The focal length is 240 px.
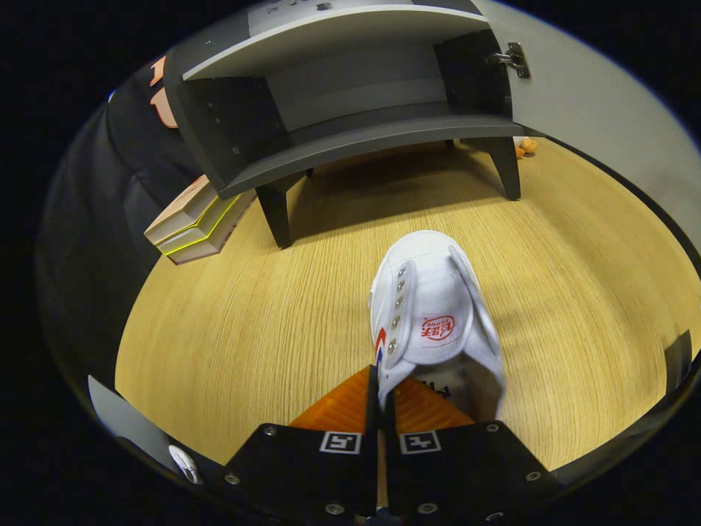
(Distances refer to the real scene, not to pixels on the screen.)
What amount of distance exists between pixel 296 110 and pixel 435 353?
0.54 meters

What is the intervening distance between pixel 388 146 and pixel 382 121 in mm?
103

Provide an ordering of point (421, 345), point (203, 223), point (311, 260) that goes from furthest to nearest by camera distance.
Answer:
point (203, 223)
point (311, 260)
point (421, 345)

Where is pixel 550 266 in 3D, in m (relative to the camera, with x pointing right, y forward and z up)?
(0.197, 0.178, -0.001)

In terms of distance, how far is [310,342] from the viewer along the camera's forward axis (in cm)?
21.2

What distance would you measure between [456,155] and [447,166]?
63 millimetres

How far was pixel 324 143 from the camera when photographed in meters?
0.25

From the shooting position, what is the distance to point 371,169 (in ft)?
1.42

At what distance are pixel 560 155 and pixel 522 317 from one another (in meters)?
0.51

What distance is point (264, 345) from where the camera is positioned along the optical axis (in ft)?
0.74

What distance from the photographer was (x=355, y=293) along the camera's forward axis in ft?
0.77

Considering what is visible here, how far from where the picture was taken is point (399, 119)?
0.27 metres

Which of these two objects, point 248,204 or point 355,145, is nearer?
point 355,145

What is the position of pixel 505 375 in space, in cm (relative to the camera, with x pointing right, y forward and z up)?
(11.4, 13.3, -9.7)

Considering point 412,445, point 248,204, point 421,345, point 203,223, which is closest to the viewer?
point 412,445

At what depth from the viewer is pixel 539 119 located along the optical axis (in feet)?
0.43

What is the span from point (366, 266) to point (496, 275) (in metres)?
0.14

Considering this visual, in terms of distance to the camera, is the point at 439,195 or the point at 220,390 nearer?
the point at 220,390

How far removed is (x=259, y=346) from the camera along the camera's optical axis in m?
0.23

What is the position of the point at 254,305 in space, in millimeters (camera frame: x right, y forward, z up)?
(-118, 272, -58)

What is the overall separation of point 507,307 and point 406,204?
20.9 centimetres

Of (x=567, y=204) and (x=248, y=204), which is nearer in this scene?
(x=567, y=204)

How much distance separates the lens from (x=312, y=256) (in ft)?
0.98
